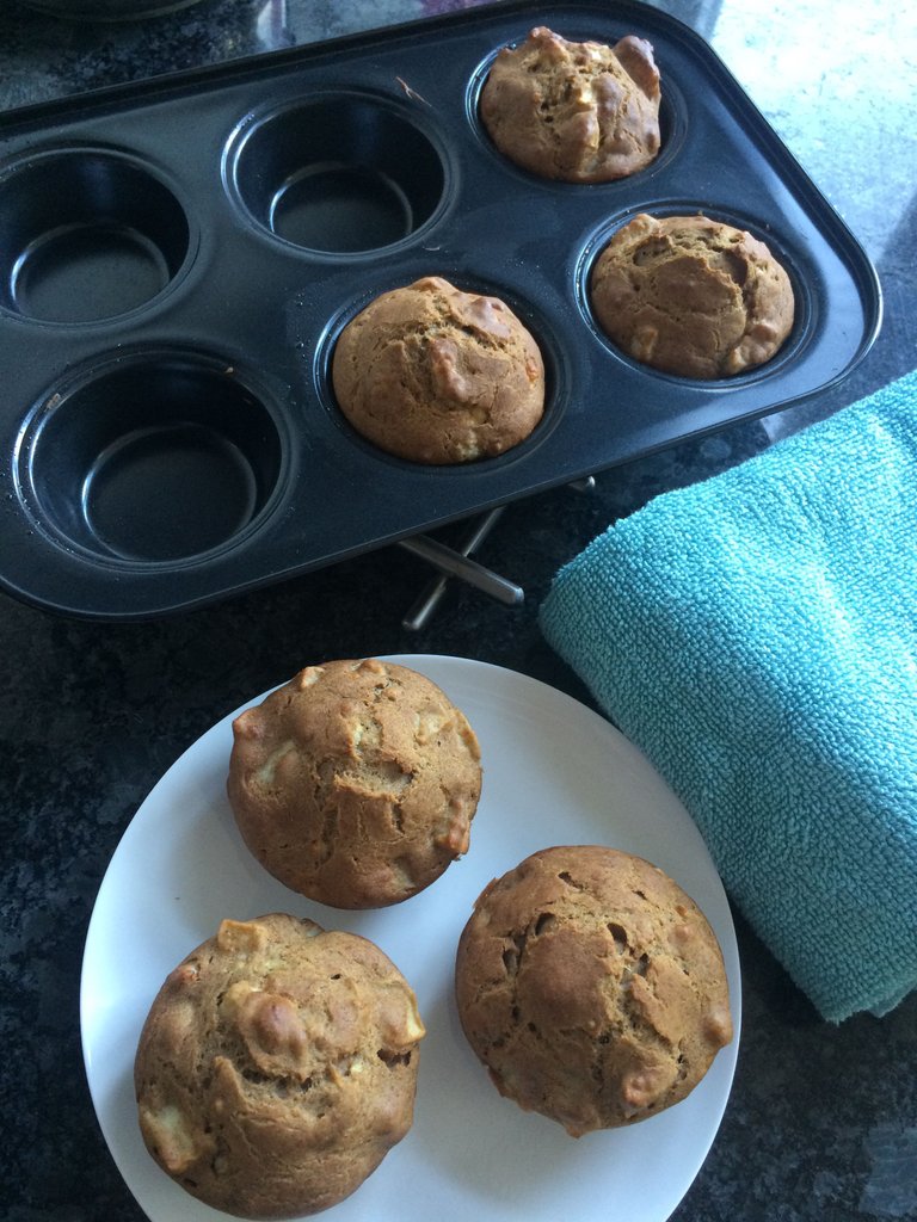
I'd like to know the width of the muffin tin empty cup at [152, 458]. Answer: About 3.2 in across.
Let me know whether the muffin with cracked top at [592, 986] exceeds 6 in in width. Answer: No
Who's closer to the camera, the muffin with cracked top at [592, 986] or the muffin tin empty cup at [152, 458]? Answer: I'd say the muffin with cracked top.
